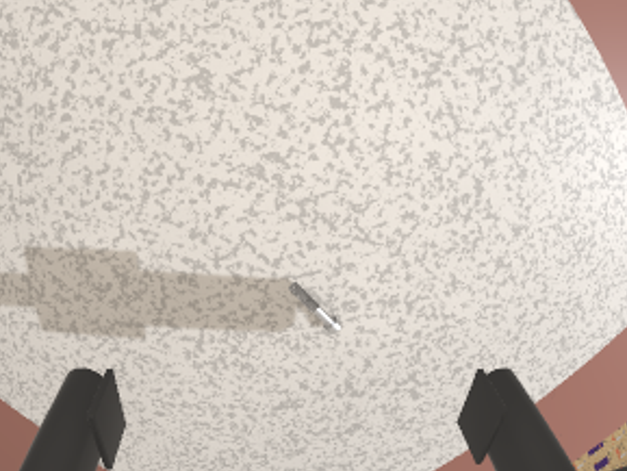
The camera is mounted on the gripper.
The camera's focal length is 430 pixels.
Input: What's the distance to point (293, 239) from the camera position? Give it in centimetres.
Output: 14.9cm
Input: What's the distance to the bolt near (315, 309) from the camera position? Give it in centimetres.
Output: 15.5cm
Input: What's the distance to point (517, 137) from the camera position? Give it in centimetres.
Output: 14.1cm
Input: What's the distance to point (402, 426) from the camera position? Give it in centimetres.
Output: 19.2cm
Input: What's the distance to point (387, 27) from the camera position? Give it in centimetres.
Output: 12.3cm
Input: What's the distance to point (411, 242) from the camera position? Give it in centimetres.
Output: 15.3cm
